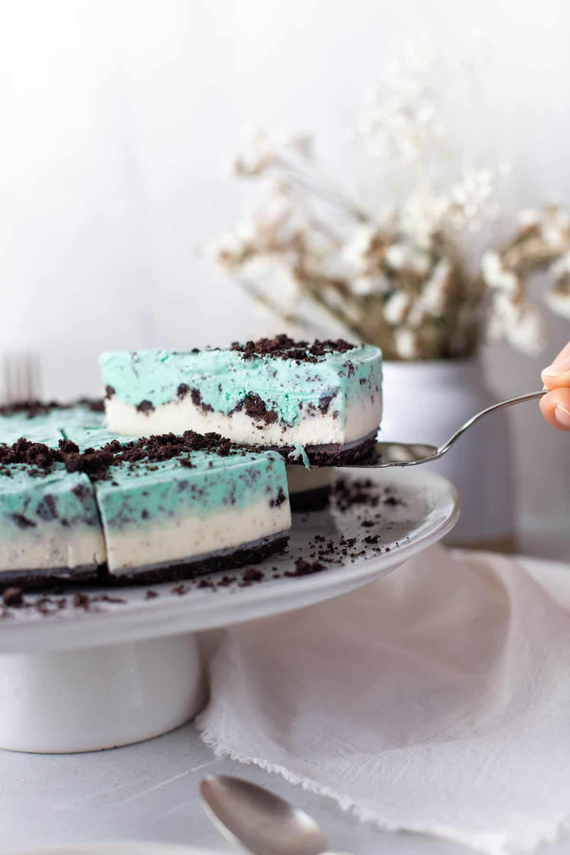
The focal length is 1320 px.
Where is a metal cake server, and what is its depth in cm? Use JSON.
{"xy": [424, 451], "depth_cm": 54.7}
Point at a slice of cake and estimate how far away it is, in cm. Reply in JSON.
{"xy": [255, 394], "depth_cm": 52.6}
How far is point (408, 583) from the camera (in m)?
0.58
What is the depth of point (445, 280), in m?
0.66
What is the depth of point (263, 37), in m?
0.82
